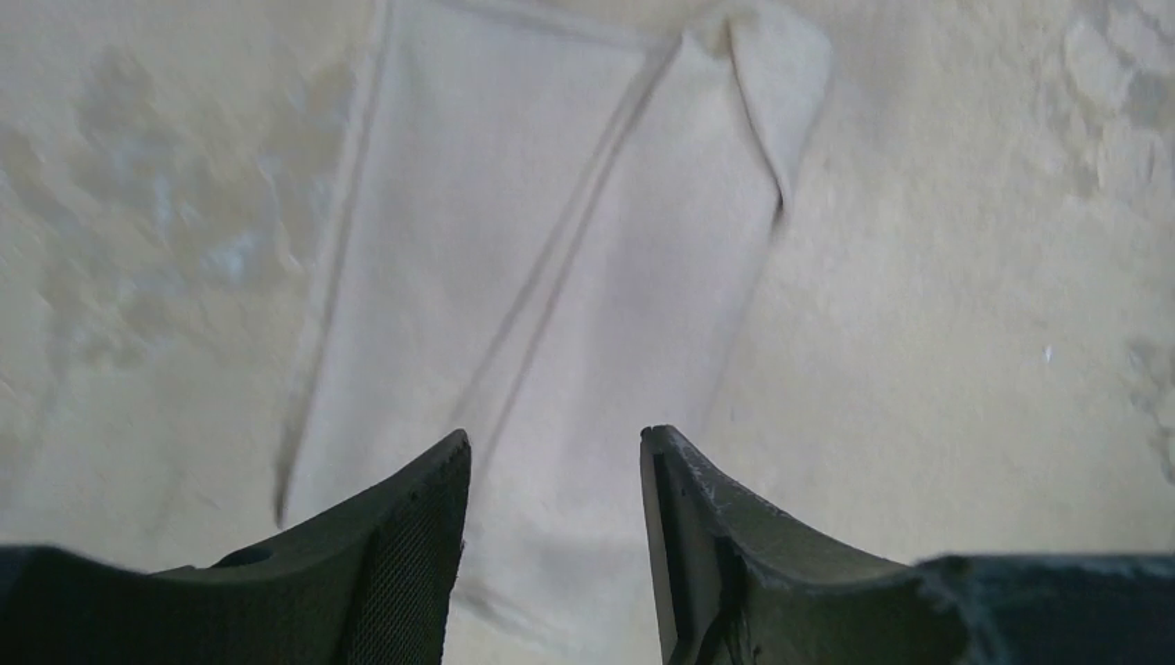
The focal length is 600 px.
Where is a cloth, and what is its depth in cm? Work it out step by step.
Position in the image: (581, 160)
Edge pixels: (350, 231), (729, 345)
Apparent size = sqrt((729 - 350)^2 + (345 - 231)^2) = 396 px
Actual size: about 16.9 cm
Depth = focal length * actual size / apparent size = 600 * 16.9 / 396 = 25.6 cm
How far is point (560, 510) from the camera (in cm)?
26.4
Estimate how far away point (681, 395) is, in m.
0.263
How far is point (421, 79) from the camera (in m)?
0.243
